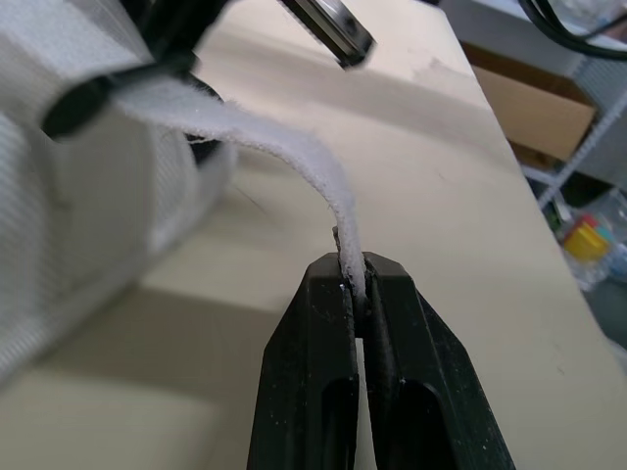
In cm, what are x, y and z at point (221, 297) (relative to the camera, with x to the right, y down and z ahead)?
(-2.6, 1.7, 10.7)

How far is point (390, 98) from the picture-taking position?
0.778 feet

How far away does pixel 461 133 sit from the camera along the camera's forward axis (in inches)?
8.91

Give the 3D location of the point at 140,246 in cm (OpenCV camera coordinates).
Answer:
(-4.7, 0.3, 10.4)

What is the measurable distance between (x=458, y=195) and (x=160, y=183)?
13.1 centimetres

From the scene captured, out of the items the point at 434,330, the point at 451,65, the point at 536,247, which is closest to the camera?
the point at 434,330

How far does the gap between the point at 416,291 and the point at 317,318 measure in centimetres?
2.0

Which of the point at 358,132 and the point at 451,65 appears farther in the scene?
the point at 451,65

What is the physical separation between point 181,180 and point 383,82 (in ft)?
0.614

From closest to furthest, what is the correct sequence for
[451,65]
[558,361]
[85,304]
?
[85,304] → [558,361] → [451,65]

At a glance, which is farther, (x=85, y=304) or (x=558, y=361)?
(x=558, y=361)

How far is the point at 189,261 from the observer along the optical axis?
11.2cm

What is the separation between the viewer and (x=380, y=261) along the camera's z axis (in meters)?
0.082

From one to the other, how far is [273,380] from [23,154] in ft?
0.192

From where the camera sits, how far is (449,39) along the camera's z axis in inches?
15.00

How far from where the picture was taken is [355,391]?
0.197ft

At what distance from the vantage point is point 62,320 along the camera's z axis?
90mm

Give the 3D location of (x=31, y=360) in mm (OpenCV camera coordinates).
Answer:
(-63, 28, 85)

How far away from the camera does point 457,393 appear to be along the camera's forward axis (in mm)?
61

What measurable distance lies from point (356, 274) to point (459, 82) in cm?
26.9

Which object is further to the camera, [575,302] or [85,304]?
[575,302]

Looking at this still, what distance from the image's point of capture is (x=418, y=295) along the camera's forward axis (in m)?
0.077
